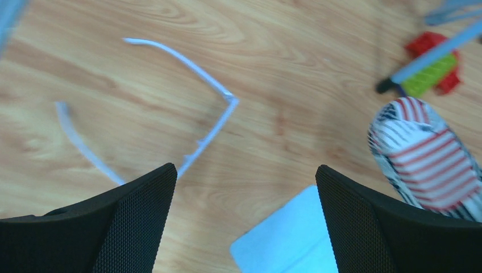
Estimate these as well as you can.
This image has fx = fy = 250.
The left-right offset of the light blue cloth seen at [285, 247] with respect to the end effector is two inches to the right.
